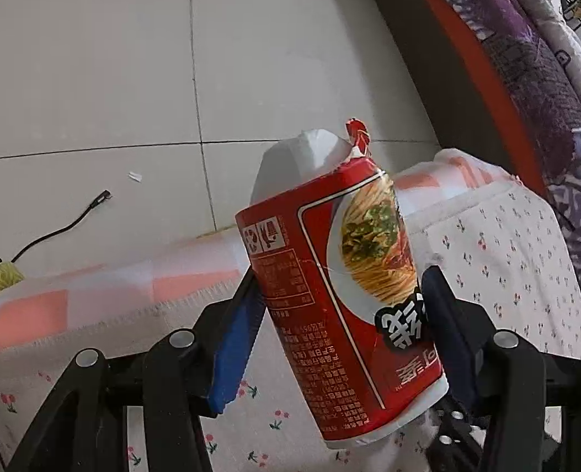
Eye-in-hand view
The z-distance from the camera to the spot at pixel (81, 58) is 45.8 centimetres.
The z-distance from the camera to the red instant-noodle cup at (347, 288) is 9.1 centimetres.
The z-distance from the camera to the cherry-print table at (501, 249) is 34.2 centimetres.
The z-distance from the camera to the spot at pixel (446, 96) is 71.3 centimetres.
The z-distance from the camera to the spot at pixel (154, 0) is 54.0 centimetres.
